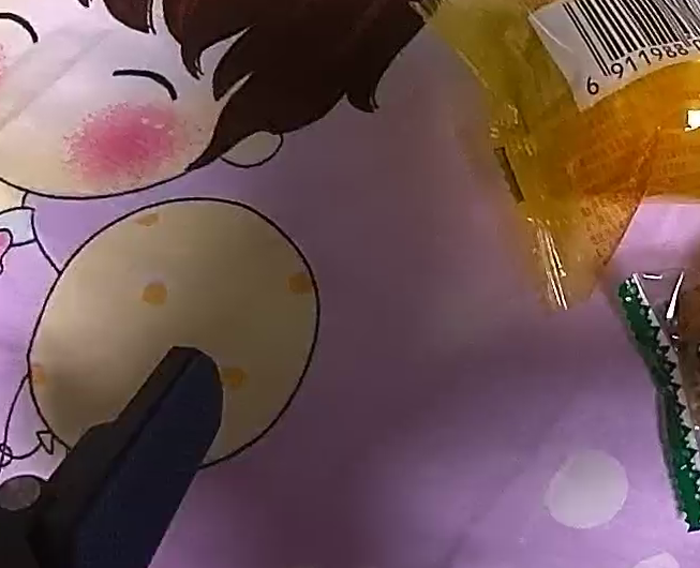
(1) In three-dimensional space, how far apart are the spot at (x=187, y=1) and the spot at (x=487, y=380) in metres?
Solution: approx. 0.119 metres
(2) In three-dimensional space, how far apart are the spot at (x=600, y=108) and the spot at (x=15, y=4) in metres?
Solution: approx. 0.151 metres
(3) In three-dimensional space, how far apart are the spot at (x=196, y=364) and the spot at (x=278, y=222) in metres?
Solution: approx. 0.047 metres
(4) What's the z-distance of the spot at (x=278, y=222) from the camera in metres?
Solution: approx. 0.146 metres
